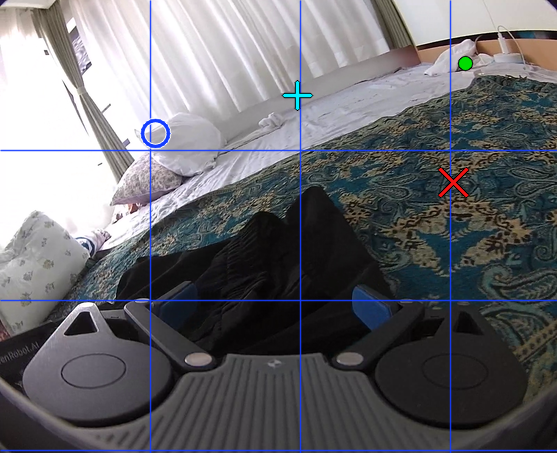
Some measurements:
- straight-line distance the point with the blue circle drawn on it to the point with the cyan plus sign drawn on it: 0.96 metres.
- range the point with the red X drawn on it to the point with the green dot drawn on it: 0.89 metres.
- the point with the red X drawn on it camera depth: 0.25 metres.
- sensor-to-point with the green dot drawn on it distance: 0.67 metres.
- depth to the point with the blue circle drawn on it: 1.09 metres.
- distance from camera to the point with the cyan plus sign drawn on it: 1.57 metres.
